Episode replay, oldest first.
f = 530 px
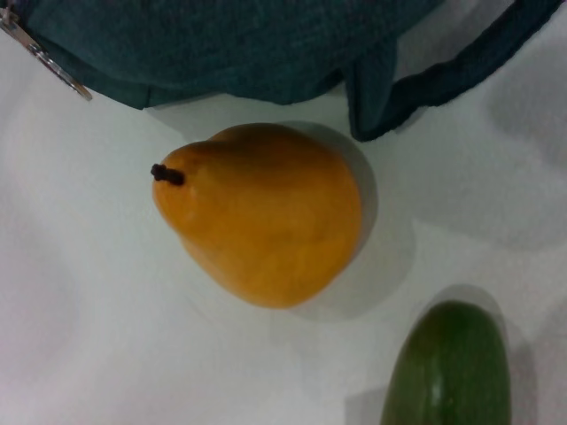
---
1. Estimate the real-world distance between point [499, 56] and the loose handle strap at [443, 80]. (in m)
0.023 meters
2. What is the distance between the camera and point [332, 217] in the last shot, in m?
0.204 meters
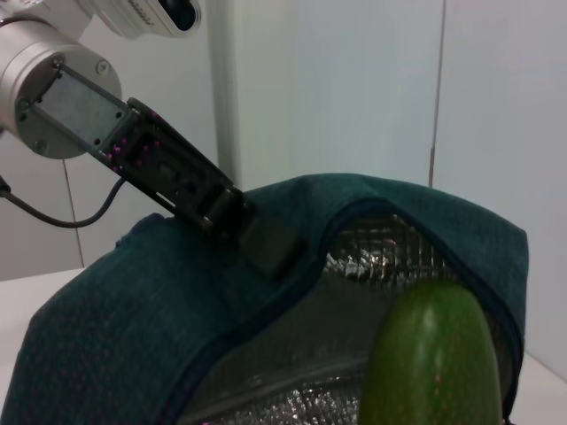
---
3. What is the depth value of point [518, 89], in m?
0.427 meters
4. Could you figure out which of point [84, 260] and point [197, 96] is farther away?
point [84, 260]
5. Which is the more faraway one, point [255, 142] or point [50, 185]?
point [50, 185]
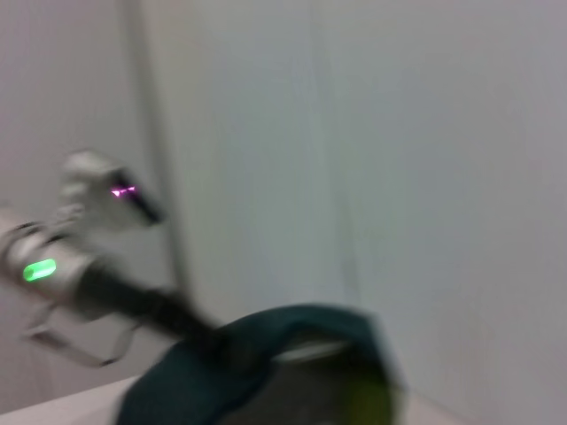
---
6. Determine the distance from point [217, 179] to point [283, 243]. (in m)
0.255 meters
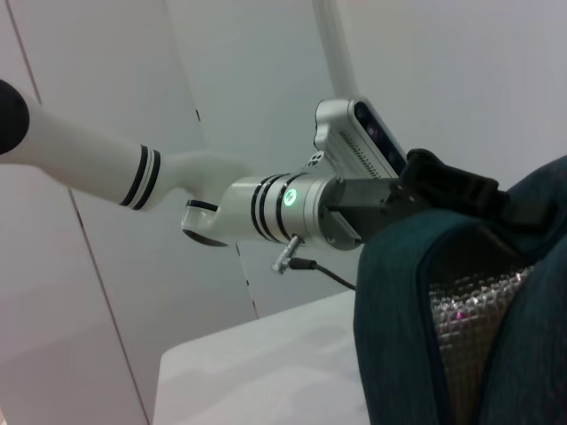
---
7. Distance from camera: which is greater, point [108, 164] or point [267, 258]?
point [267, 258]
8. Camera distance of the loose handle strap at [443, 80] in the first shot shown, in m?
0.217 meters
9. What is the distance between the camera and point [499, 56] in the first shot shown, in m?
0.216 meters
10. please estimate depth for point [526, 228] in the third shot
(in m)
0.461 meters
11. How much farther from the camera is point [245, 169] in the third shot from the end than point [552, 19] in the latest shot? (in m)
0.490 meters
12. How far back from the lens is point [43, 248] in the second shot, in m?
1.410 meters
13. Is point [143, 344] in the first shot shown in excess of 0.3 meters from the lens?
no
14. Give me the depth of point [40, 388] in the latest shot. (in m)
1.514 meters
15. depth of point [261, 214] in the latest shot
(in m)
0.436 meters
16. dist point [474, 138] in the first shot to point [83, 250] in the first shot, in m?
0.197 meters
